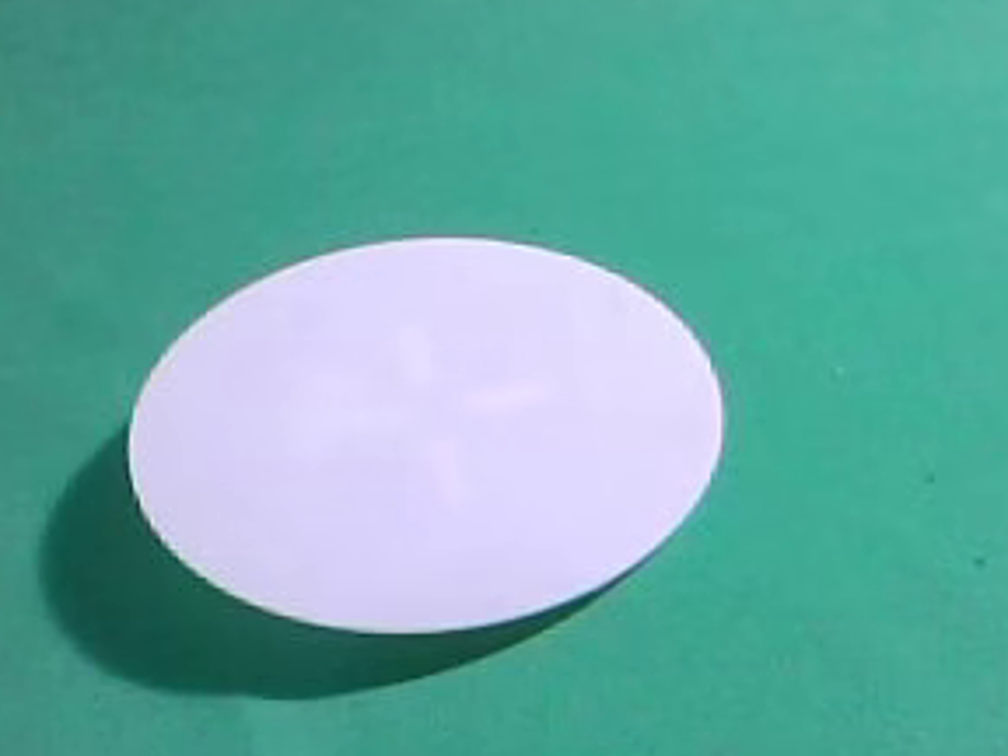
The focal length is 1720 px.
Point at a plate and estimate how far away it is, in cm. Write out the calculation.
Position in the image: (428, 432)
Edges: (127, 435), (722, 435)
Apparent size = 722 − 127 = 595 px
Physical size ≈ 11.9 cm
Depth = focal length × physical size / apparent size = 1720 × 11.9 / 595 = 34.4 cm
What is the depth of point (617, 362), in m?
0.361
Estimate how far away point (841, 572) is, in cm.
31.2
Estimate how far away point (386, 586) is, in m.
0.315
